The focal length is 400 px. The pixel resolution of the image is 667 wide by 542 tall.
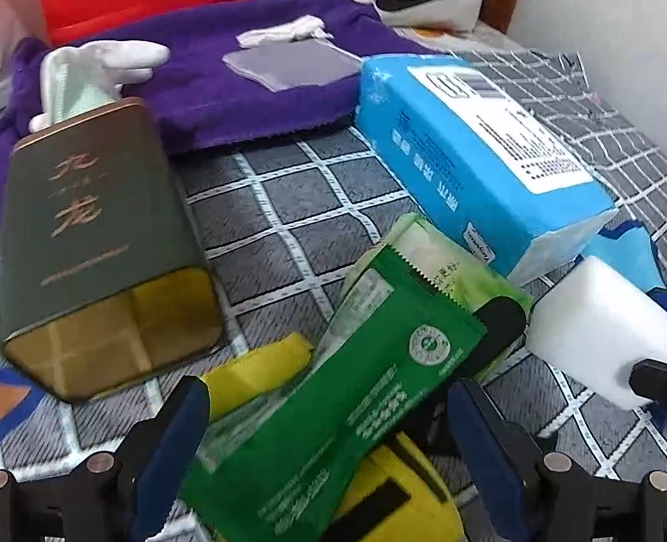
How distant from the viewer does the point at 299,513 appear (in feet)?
0.348

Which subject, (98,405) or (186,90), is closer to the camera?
(98,405)

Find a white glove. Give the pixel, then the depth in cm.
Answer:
(117,59), 21.1 cm

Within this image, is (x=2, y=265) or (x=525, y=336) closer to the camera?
(x=2, y=265)

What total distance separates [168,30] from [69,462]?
36.9 cm

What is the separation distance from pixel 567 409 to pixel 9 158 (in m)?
0.298

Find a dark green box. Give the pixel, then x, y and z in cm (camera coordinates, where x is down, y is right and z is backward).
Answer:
[98,238], at (-1.1, -7.6, -11.2)

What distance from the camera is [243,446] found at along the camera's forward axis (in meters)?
0.118

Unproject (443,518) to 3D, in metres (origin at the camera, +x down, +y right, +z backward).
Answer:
(0.079, 0.036, -0.105)

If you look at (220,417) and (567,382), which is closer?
(220,417)

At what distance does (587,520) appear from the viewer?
1.98 inches

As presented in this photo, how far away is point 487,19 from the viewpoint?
0.613 metres

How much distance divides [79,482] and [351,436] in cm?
8.7

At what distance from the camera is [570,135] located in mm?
312

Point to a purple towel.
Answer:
[232,90]

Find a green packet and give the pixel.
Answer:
[335, 431]

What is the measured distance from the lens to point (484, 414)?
9.0cm

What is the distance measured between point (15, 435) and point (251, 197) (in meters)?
0.174

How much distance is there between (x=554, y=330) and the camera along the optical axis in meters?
0.150

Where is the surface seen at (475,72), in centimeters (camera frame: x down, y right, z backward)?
(-13.4, 9.6, -23.0)

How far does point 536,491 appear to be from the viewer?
0.063m
